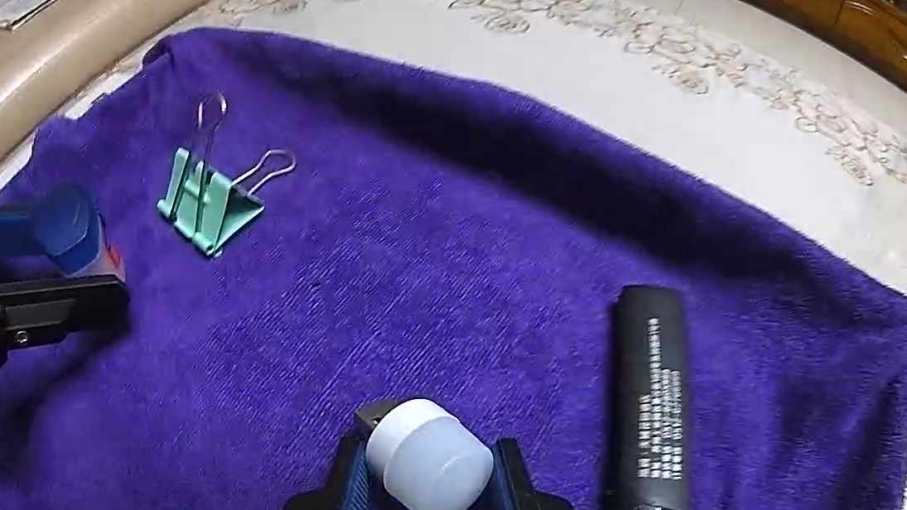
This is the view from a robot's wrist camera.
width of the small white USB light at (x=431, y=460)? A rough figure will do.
0.03 m

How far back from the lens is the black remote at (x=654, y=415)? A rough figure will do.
0.12 m

